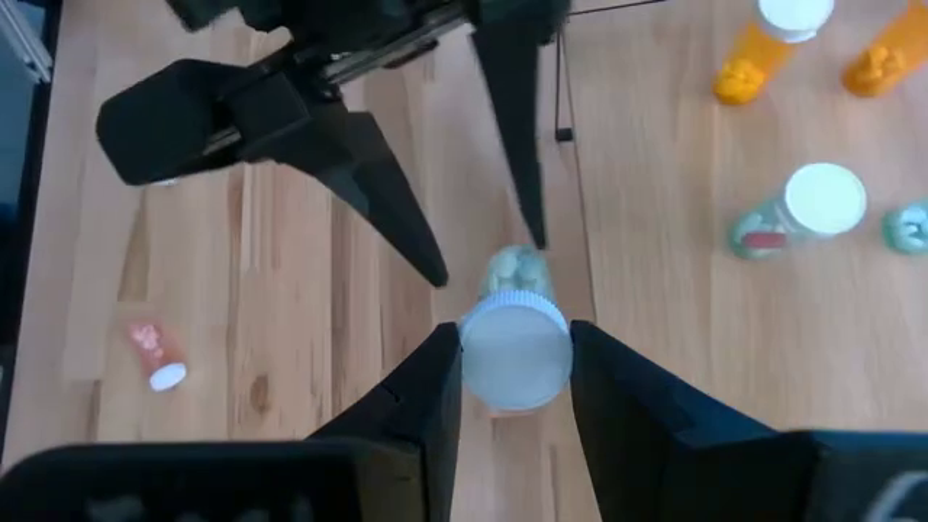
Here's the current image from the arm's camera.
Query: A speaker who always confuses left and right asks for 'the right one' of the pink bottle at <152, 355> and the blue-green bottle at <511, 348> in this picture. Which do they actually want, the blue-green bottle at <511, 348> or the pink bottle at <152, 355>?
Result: the pink bottle
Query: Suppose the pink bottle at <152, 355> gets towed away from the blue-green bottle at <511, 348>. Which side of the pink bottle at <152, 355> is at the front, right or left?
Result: left
